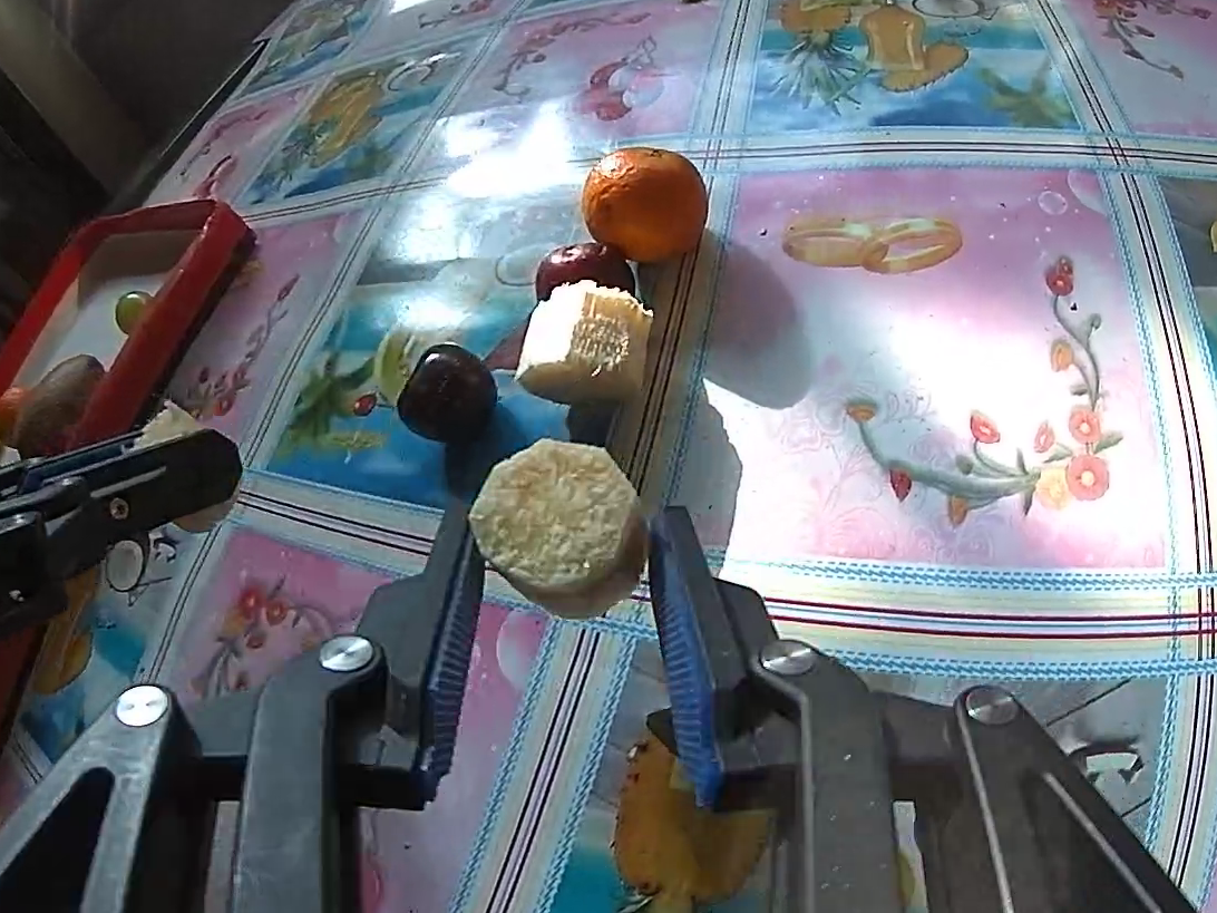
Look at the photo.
Input: If the tangerine at (640, 193) marks the destination, how far should the dark plum-like fruit at (448, 399) travel left/right, up/down and forward/back as the camera sees it? Report lengths in inches. Count right and down and forward as positive. Format: JSON
Output: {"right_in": 2.1, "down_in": -2.2, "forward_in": -0.1}
Input: Can you tell me if the tangerine is too wide for a gripper that opens to 0.7 in? Format: JSON
Output: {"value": true}
Input: The tangerine is where the red tray at (220, 233) needs to go. Does it have to move closer to the camera or farther from the camera? Format: JSON
Output: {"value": "closer"}
